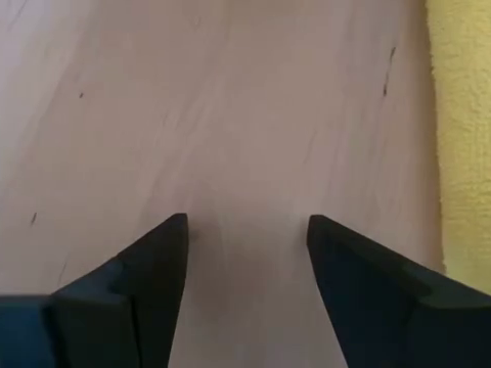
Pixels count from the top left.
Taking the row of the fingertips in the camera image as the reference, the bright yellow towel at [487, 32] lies above it.
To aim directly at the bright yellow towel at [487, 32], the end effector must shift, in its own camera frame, up.
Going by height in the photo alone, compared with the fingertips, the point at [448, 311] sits lower.
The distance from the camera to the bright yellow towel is 11 centimetres.
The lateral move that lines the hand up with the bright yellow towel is 8 centimetres to the right.
